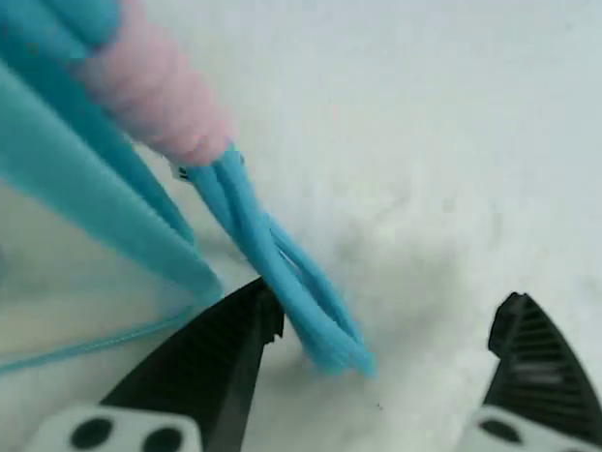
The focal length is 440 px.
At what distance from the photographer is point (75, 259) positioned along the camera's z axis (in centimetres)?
16.9

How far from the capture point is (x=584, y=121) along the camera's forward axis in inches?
7.40

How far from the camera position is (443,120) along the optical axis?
18.5cm

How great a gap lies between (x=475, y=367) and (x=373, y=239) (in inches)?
2.29

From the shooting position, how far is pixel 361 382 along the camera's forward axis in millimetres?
152

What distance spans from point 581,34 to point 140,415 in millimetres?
239

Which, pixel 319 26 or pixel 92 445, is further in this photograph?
pixel 319 26

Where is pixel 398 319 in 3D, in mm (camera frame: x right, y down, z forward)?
(36, 35, 159)

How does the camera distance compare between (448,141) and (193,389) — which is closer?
(193,389)

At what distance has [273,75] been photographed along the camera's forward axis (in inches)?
7.54

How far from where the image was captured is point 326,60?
0.194 metres

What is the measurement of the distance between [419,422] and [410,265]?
5.5 centimetres

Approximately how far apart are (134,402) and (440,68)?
176 millimetres

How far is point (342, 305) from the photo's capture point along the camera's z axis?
0.500ft

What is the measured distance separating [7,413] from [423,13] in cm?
23.2

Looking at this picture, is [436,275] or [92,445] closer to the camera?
[92,445]

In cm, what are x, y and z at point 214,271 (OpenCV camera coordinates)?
(-3.3, 1.7, 16.6)

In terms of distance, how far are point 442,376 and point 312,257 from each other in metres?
0.063

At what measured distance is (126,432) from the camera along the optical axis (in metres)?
0.076

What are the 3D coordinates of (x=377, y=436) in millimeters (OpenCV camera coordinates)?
(26, 71, 146)

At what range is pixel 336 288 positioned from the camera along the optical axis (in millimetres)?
164
